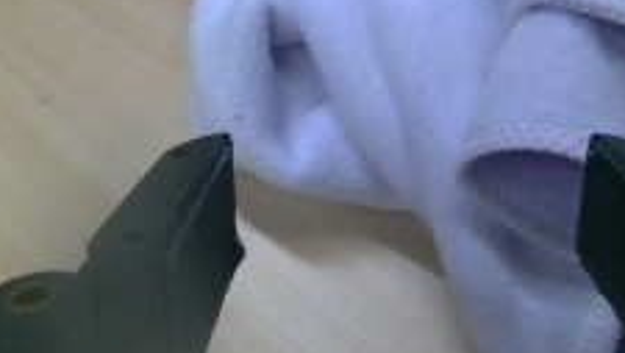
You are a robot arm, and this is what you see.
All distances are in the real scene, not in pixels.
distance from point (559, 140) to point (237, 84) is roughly 105 mm
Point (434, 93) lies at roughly 152 mm from the camera.
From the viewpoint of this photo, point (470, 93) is 147 mm away.
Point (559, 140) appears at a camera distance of 99 mm.
